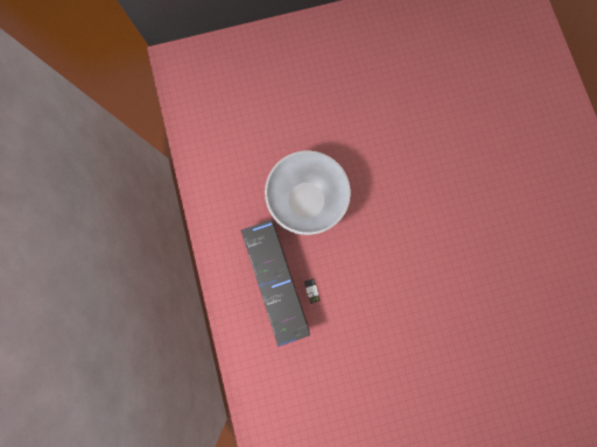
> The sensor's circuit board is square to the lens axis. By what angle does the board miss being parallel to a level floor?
7 degrees
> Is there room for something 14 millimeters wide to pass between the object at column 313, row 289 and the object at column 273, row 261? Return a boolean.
True
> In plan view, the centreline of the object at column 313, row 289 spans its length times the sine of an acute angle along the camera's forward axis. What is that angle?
74 degrees
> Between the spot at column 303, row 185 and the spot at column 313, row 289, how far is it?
232 millimeters
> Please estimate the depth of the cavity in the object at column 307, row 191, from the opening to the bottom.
84 millimeters
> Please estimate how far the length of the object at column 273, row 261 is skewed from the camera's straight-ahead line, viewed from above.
21 degrees
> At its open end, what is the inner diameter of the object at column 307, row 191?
161 millimeters
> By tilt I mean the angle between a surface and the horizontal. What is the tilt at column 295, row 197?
1 degree
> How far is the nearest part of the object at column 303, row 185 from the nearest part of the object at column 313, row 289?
106 millimeters
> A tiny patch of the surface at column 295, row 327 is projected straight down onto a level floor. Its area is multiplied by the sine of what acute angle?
90 degrees
